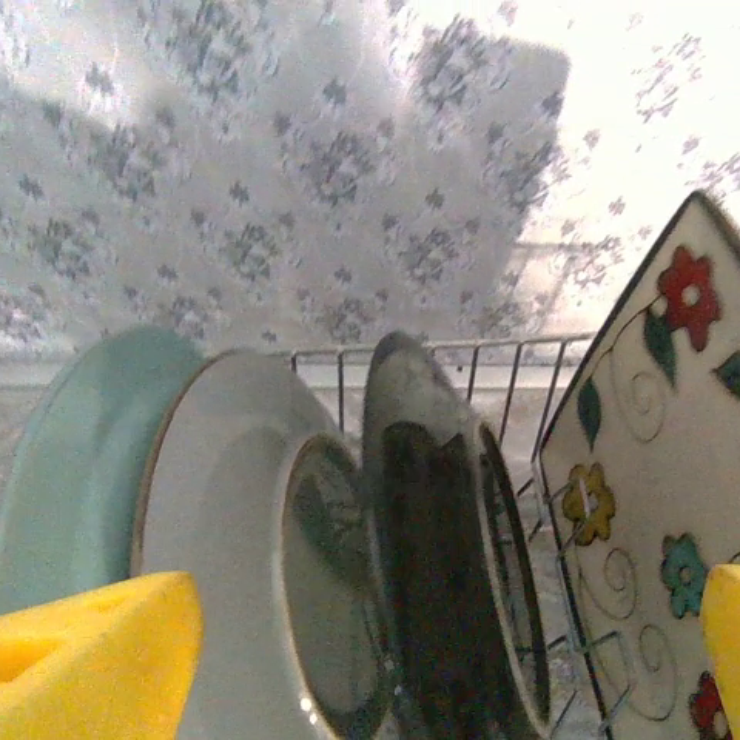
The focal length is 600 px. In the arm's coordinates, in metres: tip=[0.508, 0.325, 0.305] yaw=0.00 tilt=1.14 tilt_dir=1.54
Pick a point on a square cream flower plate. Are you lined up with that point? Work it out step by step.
Square cream flower plate: at (702, 446)
Where the gripper would land if it went straight down: (434, 718)
Gap right in the image ~ 0.114 m
Gap up in the image ~ 0.105 m
Image right, in the arm's axes = (cos(yaw), sin(yaw)) = (cos(0.00), sin(0.00)) = (1.000, 0.000)
Image up, in the arm's axes = (-sin(yaw), cos(yaw)) = (0.000, 1.000)
Move = gap right * image right + gap up * image up = 0.114 * (1.000, 0.000) + 0.105 * (0.000, 1.000) = (0.114, 0.105) m
Goal = tip + move = (0.508, 0.325) + (0.114, 0.105) = (0.622, 0.430) m
Distance to move = sqrt(0.114**2 + 0.105**2) = 0.155 m
Lined up (within 0.02 m)? 0.155 >= 0.02, so no
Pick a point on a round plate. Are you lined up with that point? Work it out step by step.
Round plate: at (216, 524)
Where the gripper would land if it went straight down: (434, 718)
Gap right in the image ~ -0.070 m
Gap up in the image ~ 0.054 m
Image right, in the arm's axes = (cos(yaw), sin(yaw)) = (cos(0.00), sin(0.00)) = (1.000, 0.000)
Image up, in the arm's axes = (-sin(yaw), cos(yaw)) = (0.000, 1.000)
Move = gap right * image right + gap up * image up = -0.070 * (1.000, 0.000) + 0.054 * (0.000, 1.000) = (-0.070, 0.054) m
Goal = tip + move = (0.508, 0.325) + (-0.070, 0.054) = (0.438, 0.379) m
Distance to move = sqrt((-0.070)**2 + 0.054**2) = 0.088 m
Lined up (within 0.02 m)? 0.088 >= 0.02, so no
